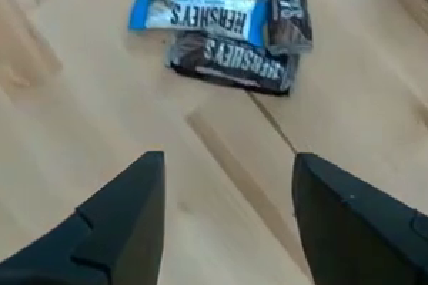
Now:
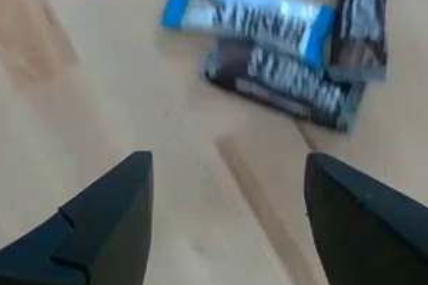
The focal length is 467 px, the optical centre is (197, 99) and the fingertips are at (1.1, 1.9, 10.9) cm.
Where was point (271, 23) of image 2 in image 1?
[218, 16]
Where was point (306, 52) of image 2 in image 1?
[248, 36]
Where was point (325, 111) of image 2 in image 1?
[269, 81]
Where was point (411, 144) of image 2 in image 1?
[341, 98]
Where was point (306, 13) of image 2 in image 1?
[244, 5]
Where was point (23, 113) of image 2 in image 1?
[20, 117]
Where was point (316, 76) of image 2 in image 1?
[259, 54]
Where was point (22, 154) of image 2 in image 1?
[24, 154]
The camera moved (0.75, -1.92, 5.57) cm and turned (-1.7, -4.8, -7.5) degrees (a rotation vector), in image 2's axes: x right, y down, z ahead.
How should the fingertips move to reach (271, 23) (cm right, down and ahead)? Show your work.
Match in image 1: (218, 16)
Lens distortion: small
Without the rotation = (218, 16) rotated by (1.7, 4.8, 7.5) degrees = (269, 7)
Disparity in y = 7 − 23 = -16 px
Pixels from centre = 7 − 99 = -92 px
Depth = (focal length × move down − pixels from centre × move ahead) / disparity = (467 × (-1.92) − (-92) × 5.57) / (-16) = (-896.64 − (-512.44)) / (-16) = -384.2 / (-16) = 24.0 cm
Right of the camera = (x − centre x) × depth / focal length = (271 − 197) × 24.0 / 467 = 3.8 cm
Down from the camera = (y − centre y) × depth / focal length = (23 − 99) × 24.0 / 467 = -3.9 cm
Offset = (right, down, depth) − fingertips = (3.8, -3.9, 24.0) − (1.1, 1.9, 10.9) = (2.7, -5.8, 13.1) cm
Between the fingers? no
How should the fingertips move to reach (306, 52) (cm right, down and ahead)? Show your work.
Match in image 1: (248, 36)
Lens distortion: small
Without the rotation = (248, 36) rotated by (1.7, 4.8, 7.5) degrees = (297, 31)
Disparity in y = 31 − 52 = -21 px
Pixels from centre = 31 − 99 = -68 px
Depth = (focal length × move down − pixels from centre × move ahead) / disparity = (467 × (-1.92) − (-68) × 5.57) / (-21) = (-896.64 − (-378.76)) / (-21) = -517.88 / (-21) = 24.7 cm
Right of the camera = (x − centre x) × depth / focal length = (306 − 197) × 24.7 / 467 = 5.8 cm
Down from the camera = (y − centre y) × depth / focal length = (52 − 99) × 24.7 / 467 = -2.5 cm
Offset = (right, down, depth) − fingertips = (5.8, -2.5, 24.7) − (1.1, 1.9, 10.9) = (4.7, -4.4, 13.8) cm
Between the fingers? no
